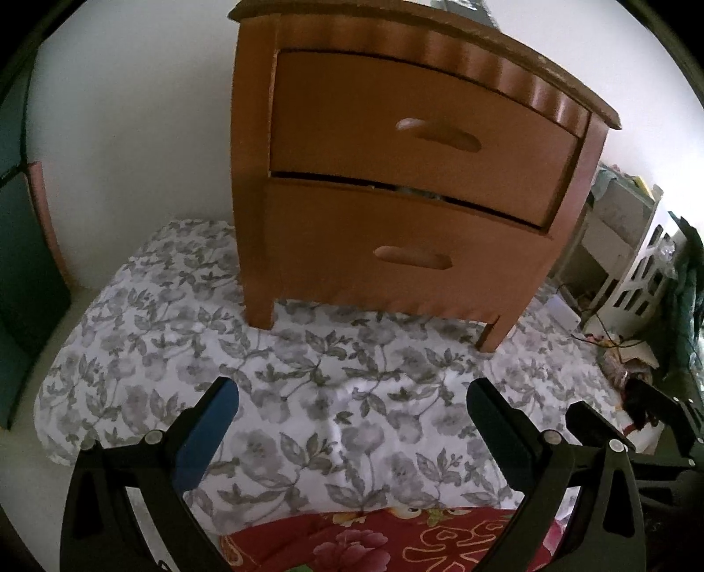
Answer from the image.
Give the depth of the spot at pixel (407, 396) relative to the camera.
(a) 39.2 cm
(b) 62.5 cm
a
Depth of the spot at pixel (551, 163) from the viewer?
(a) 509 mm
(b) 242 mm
b
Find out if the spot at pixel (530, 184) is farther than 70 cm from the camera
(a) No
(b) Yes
a
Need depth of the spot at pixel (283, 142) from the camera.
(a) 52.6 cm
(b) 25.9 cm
b
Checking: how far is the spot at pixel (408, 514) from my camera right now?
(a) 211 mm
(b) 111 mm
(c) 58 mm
a
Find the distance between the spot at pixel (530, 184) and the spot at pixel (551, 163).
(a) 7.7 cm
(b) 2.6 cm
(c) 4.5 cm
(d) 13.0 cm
c
